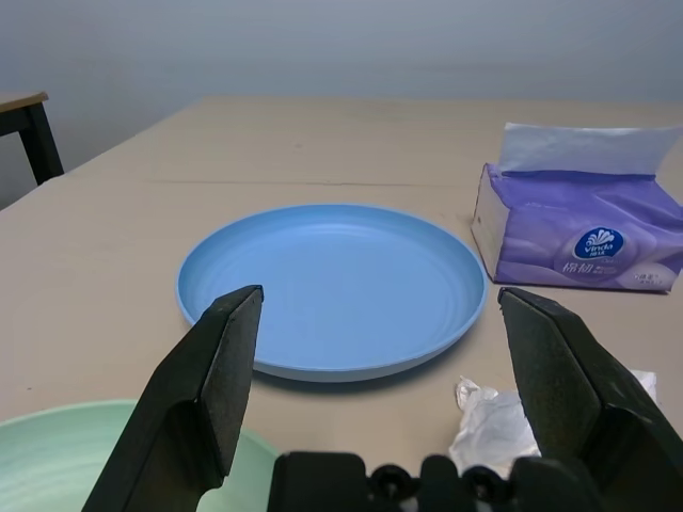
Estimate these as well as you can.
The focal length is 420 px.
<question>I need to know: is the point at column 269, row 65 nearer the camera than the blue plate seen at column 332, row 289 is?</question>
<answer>No.</answer>
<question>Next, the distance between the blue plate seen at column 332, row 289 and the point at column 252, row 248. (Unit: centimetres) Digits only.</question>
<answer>7.6</answer>
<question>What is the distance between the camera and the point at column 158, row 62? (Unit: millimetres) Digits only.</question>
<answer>1298</answer>
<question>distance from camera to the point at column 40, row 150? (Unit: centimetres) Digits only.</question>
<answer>106.3</answer>
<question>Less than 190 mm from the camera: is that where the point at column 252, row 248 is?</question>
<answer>No.</answer>
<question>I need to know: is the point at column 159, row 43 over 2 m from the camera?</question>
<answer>No.</answer>
